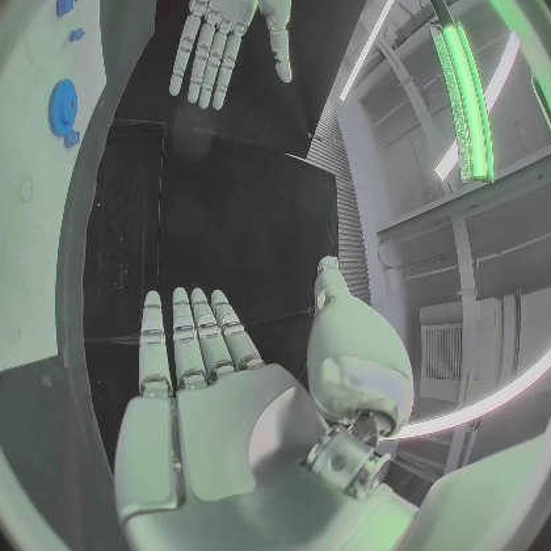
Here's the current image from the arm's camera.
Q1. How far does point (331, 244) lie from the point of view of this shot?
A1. 1.12 m

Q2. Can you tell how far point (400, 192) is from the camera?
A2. 1.88 m

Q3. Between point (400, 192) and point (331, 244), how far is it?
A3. 1.63 m

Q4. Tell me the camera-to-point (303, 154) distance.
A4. 1.10 m

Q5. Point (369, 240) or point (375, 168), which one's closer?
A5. Point (369, 240)

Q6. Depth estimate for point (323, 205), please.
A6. 1.13 m

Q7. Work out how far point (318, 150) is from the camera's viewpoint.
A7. 1.28 m

